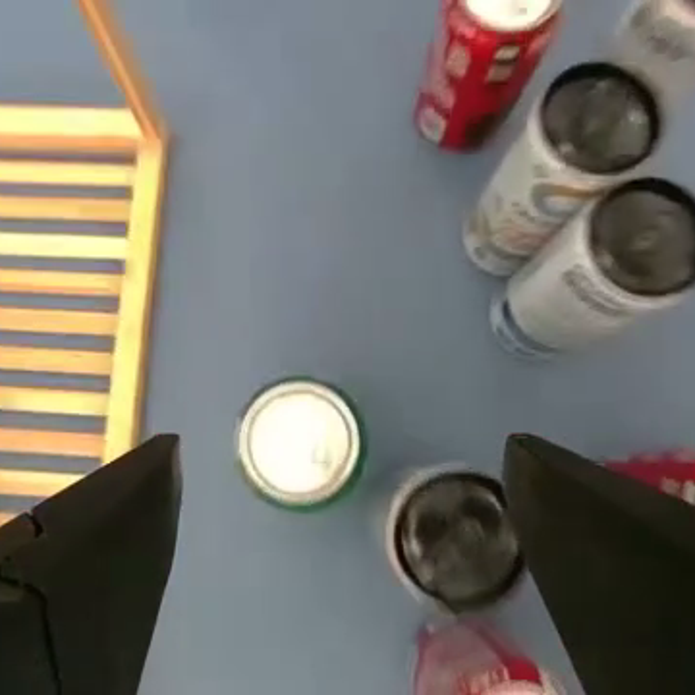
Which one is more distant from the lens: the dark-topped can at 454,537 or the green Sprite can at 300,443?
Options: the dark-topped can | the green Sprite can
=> the green Sprite can
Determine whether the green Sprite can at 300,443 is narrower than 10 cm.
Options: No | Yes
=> Yes
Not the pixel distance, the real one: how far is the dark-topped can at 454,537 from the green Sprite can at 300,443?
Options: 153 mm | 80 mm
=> 80 mm
